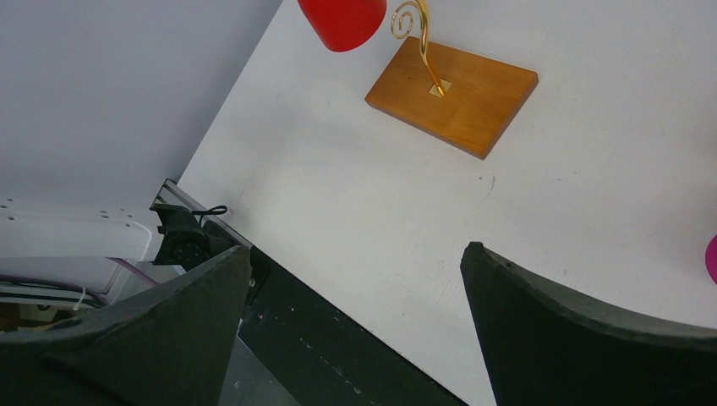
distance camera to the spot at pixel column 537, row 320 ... 3.5 inches
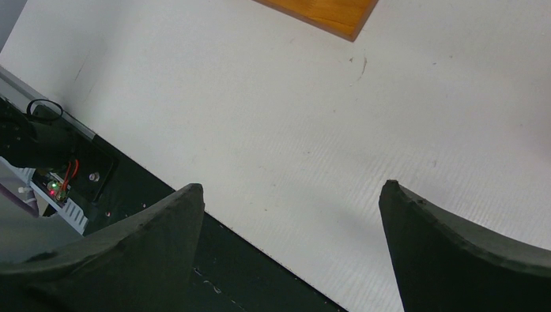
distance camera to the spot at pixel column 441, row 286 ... 3.4 inches
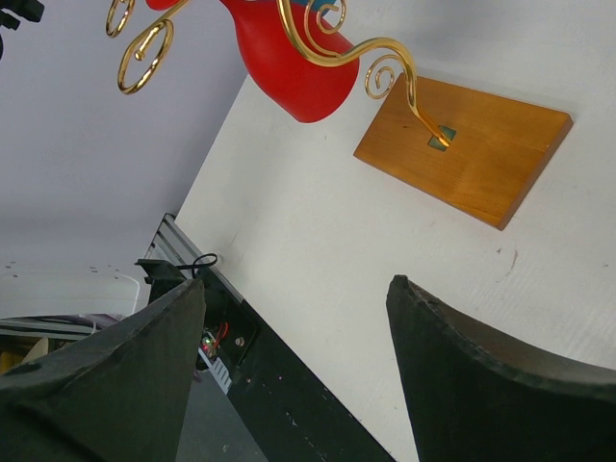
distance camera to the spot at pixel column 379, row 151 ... 20.3 inches
